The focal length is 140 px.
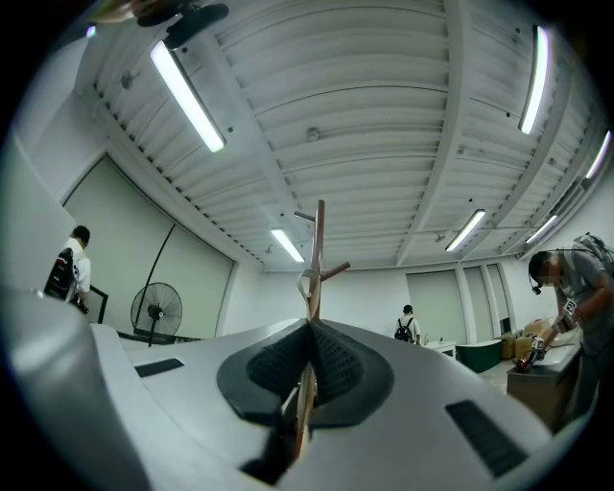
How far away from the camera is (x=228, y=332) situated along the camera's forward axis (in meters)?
3.94

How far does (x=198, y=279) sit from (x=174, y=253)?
38.89 inches

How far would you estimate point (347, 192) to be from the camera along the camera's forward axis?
257.7 centimetres

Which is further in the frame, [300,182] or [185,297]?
[185,297]

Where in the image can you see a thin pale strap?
(304, 284)

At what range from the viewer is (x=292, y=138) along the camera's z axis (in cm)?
181.3

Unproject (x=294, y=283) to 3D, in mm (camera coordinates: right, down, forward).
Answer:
(-526, 1430, 5327)

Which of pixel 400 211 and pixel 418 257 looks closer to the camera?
pixel 400 211

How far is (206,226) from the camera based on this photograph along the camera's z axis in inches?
136.31

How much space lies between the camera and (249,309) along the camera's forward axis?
4.95 m

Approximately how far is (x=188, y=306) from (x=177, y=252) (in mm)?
1456

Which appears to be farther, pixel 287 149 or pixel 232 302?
pixel 232 302

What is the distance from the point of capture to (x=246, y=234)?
4.00 m

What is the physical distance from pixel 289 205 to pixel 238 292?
356.0 centimetres

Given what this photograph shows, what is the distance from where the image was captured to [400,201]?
8.513 feet

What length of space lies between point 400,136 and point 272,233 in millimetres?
2788

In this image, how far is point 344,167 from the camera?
2148 millimetres

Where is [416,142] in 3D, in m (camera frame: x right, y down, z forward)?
(1.617, -1.534, 1.585)
